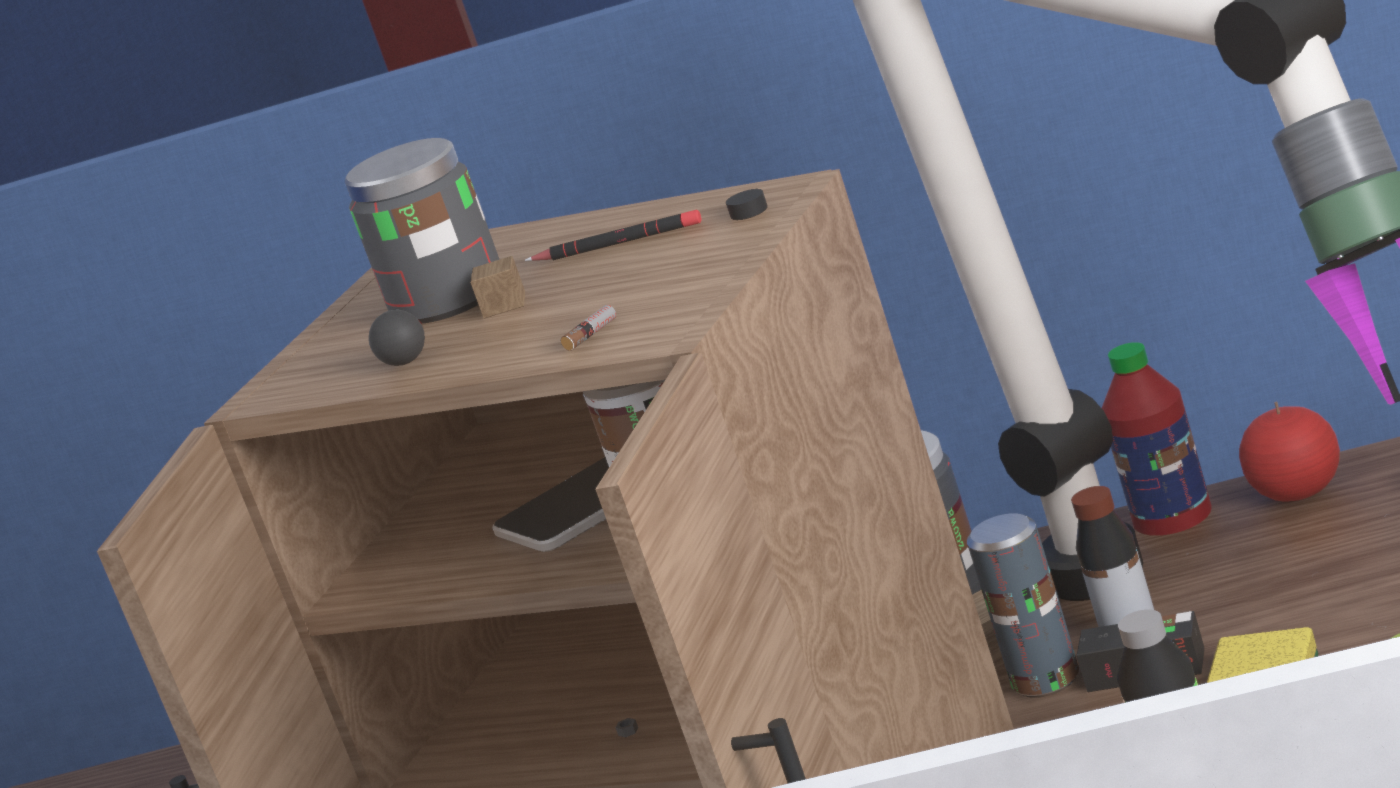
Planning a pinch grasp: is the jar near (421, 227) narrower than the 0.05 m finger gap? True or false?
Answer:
False
